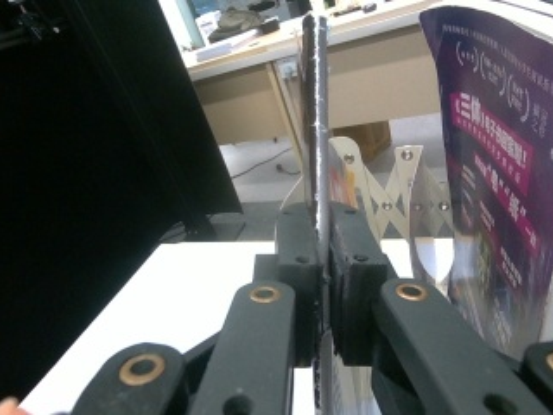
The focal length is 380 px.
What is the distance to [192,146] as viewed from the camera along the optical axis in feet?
5.051

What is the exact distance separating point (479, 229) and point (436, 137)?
6.342ft

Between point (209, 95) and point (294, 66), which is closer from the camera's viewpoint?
point (294, 66)

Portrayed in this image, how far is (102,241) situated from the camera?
1.447m

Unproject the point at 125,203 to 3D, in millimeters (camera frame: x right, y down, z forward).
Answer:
(-617, -18, 1540)

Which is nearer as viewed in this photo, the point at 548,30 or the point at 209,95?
the point at 548,30

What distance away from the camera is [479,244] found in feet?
0.793

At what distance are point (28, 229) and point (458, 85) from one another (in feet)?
4.359

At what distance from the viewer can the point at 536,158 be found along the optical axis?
13.8 cm

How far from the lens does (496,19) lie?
0.153 m

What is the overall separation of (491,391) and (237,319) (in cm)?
3.7

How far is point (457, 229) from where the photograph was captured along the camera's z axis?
1.023 feet

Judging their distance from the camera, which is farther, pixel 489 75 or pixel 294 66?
pixel 294 66

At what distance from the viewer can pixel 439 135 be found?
198.7 centimetres

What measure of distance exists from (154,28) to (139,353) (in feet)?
4.788

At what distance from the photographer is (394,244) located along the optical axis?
415 mm

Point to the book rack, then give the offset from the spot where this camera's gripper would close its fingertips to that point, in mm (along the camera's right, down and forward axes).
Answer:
[398, 196], offset (104, -17, 238)

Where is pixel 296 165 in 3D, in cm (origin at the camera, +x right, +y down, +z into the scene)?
(11.8, -25.0, 221.8)
